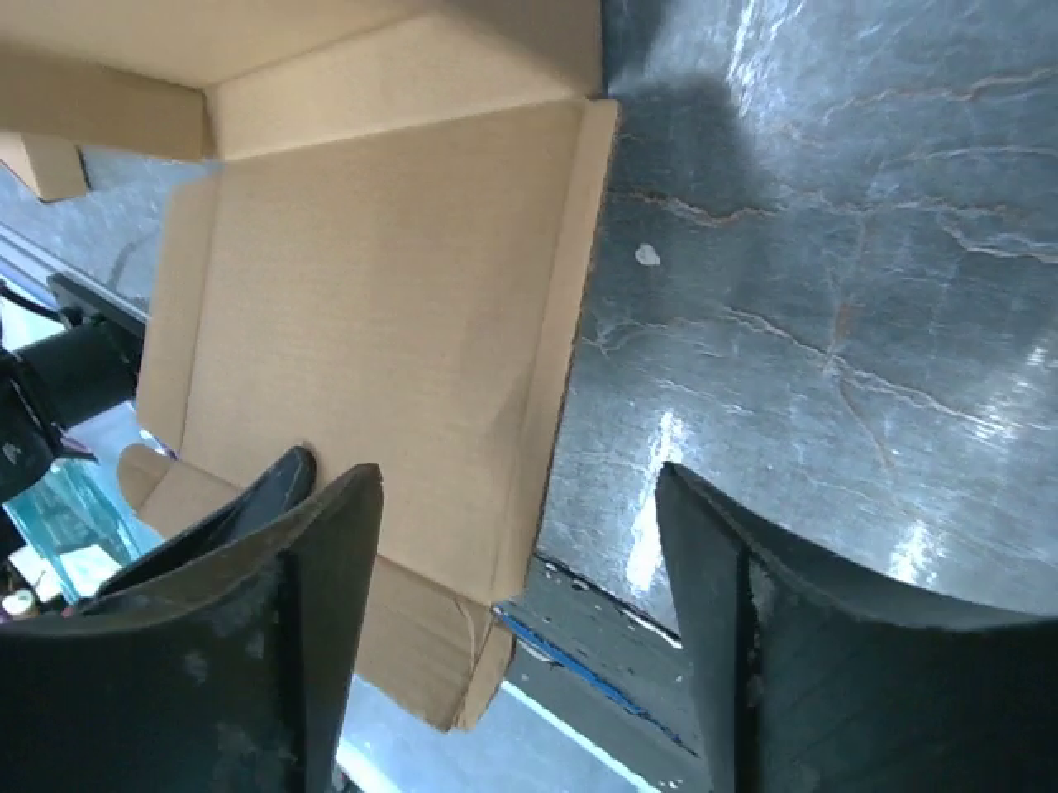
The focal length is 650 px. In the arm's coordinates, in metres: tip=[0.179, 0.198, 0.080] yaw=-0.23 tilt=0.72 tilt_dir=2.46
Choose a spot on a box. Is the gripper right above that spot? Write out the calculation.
Box: pixel (369, 289)
Spot straight below the gripper: (550, 448)
Error right in the image ≈ -0.084 m
Error up in the image ≈ 0.012 m
Image right, in the arm's axes = (cos(yaw), sin(yaw)) = (cos(-0.23), sin(-0.23)) = (0.974, -0.228)
Image up, in the arm's axes = (-sin(yaw), cos(yaw)) = (0.228, 0.974)
Move = error right × image right + error up × image up = -0.084 × (0.974, -0.228) + 0.012 × (0.228, 0.974) = (-0.079, 0.031) m
Goal = tip + move = (0.179, 0.198) + (-0.079, 0.031) = (0.100, 0.229) m
Length of the move = √((-0.079)² + 0.031²) = 0.085 m
Lined up (within 0.02 m)? 0.085 ≥ 0.02, so no
